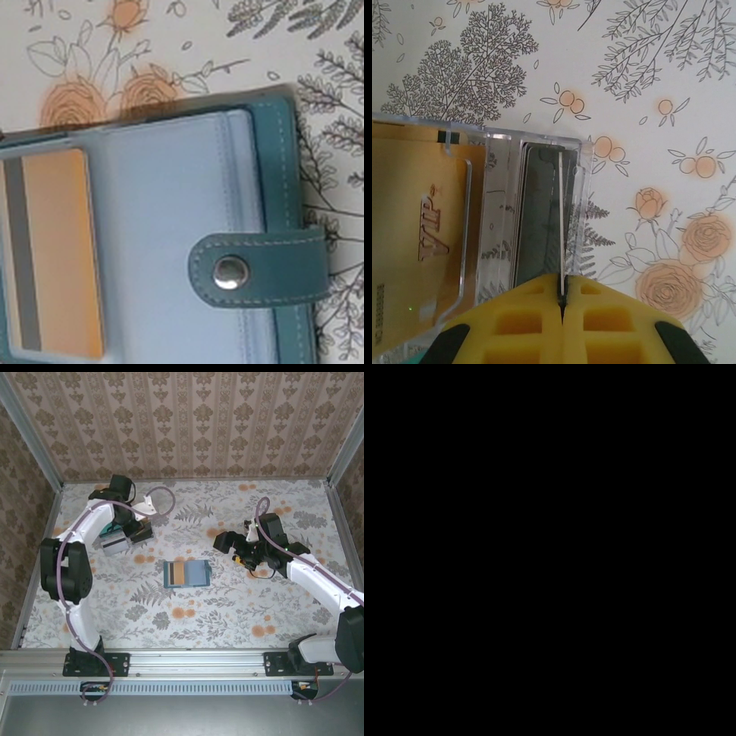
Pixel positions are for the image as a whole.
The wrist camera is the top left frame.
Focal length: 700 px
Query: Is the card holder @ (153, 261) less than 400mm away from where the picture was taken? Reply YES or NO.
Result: YES
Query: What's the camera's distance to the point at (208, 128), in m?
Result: Close to 0.241m.
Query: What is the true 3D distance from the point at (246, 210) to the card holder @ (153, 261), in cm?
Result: Approximately 4.3cm.
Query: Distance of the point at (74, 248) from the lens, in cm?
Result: Maybe 28.2cm.
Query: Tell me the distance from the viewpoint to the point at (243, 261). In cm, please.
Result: Roughly 20.7cm from the viewpoint.
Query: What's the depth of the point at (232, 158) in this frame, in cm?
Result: That's 23.7cm.
